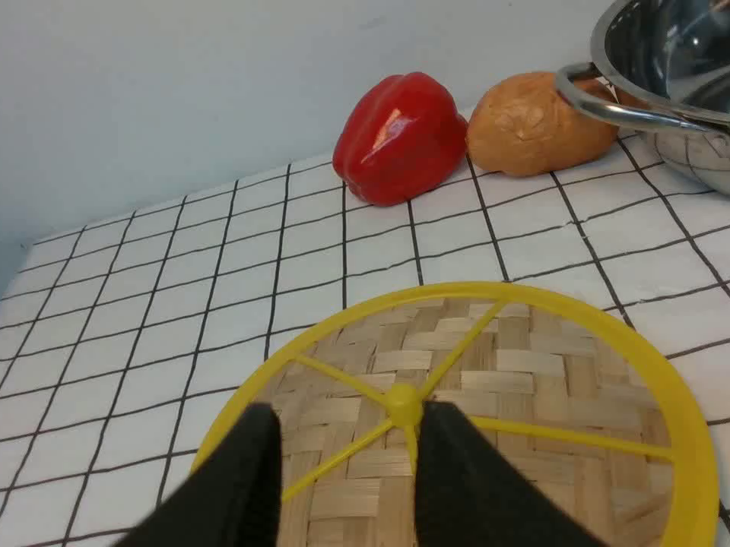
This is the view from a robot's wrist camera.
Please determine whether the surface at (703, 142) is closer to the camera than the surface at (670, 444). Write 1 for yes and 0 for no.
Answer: 0
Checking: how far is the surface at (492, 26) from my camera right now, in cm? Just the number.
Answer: 51.7
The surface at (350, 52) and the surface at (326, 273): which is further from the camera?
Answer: surface at (350, 52)
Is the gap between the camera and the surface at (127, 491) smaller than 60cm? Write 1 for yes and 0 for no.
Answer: 1
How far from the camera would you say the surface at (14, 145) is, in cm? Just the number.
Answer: 54.8
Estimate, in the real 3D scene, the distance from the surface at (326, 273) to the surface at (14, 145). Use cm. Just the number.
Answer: 30.7
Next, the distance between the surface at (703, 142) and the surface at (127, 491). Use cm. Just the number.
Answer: 33.2
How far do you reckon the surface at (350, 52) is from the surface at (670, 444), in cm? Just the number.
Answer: 36.8
